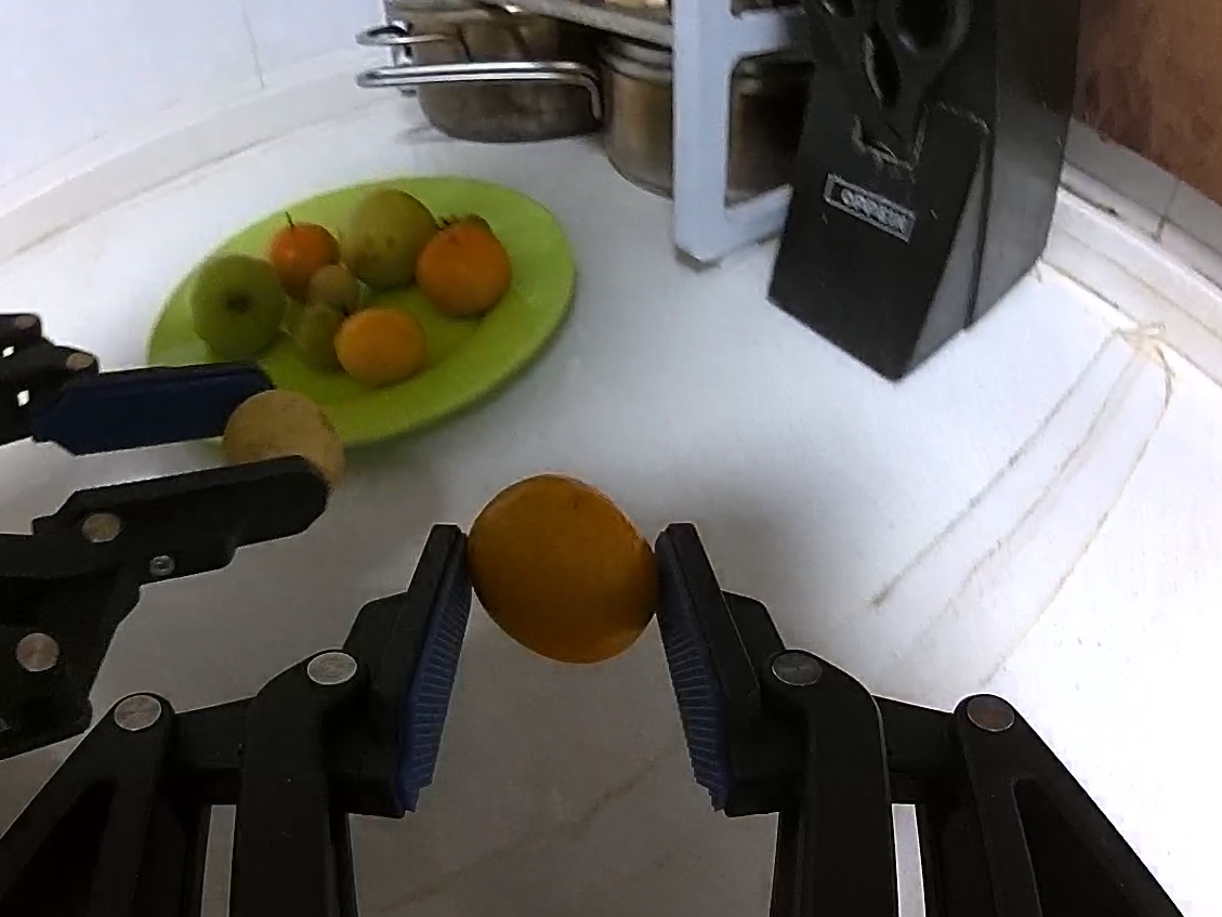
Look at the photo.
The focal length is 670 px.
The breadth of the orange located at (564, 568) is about 3.6cm.
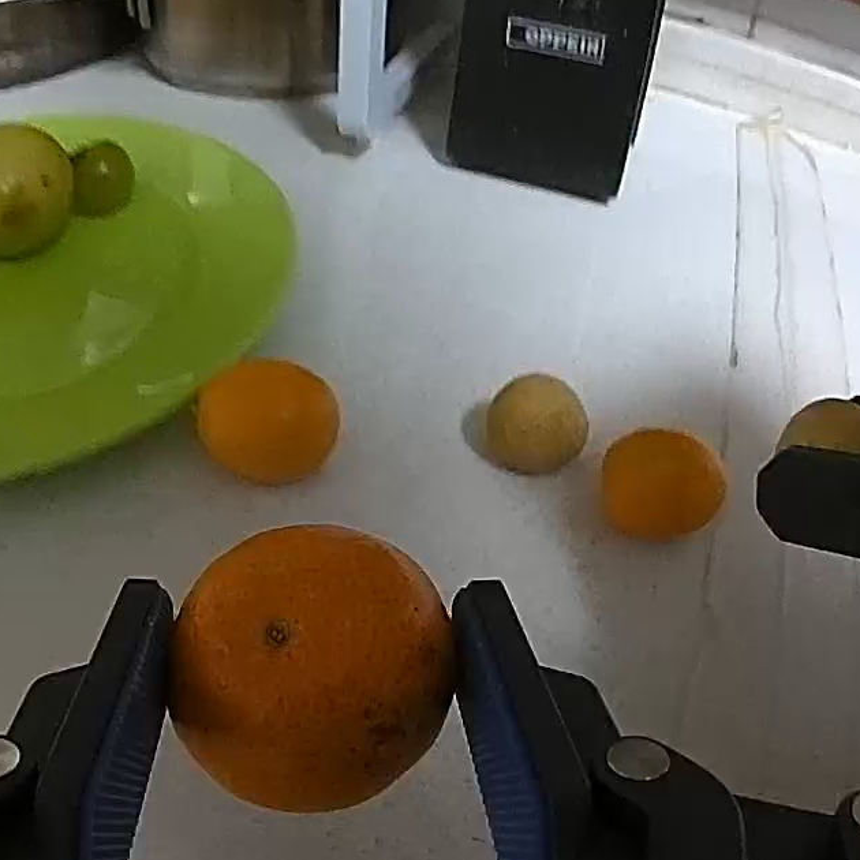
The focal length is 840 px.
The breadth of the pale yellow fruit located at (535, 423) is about 2.9cm.
